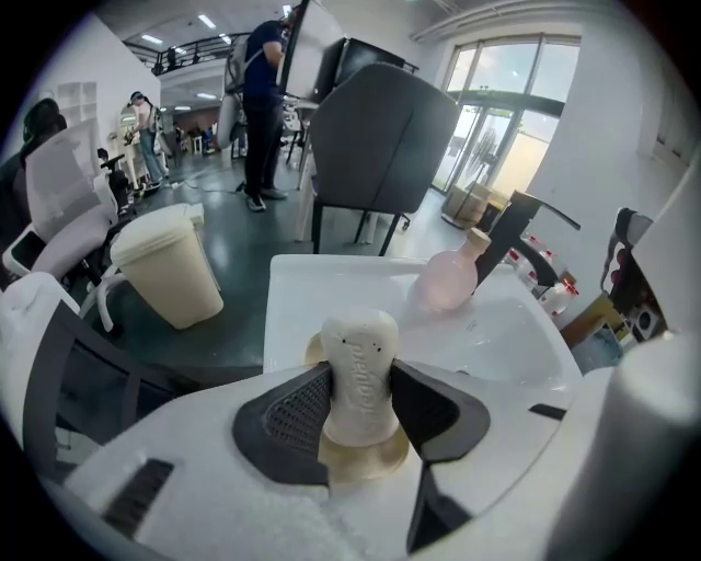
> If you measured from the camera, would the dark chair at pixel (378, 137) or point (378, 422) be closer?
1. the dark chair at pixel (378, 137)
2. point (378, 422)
2
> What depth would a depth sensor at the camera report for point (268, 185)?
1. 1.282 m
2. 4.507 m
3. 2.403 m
1
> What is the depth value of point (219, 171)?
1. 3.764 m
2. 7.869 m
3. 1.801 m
3
